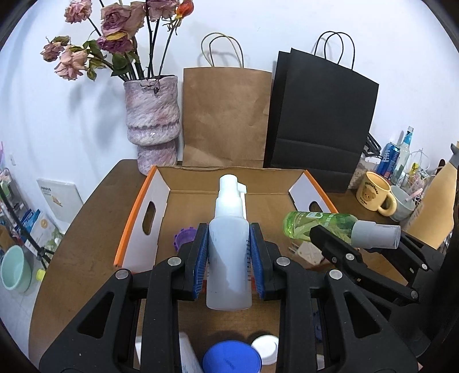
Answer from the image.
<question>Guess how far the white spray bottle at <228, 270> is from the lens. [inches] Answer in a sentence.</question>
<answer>Looking through the camera, the white spray bottle at <228, 270> is about 3.7 inches away.</answer>
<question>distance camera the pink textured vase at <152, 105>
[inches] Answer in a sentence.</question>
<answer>From where the picture was taken, the pink textured vase at <152, 105> is about 11.9 inches away.</answer>
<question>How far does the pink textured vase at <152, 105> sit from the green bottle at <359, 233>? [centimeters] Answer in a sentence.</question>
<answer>A string stretched from the green bottle at <359, 233> to the pink textured vase at <152, 105> would measure 37.2 centimeters.</answer>
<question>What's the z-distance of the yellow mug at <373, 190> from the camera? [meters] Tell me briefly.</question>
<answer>The depth of the yellow mug at <373, 190> is 0.349 meters.</answer>
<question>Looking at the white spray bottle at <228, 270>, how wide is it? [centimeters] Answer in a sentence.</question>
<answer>A gripper closing on the white spray bottle at <228, 270> needs an opening of about 2.5 centimeters.</answer>
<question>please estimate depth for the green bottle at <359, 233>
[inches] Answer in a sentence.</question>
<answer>From the lens, the green bottle at <359, 233> is about 4.2 inches away.</answer>
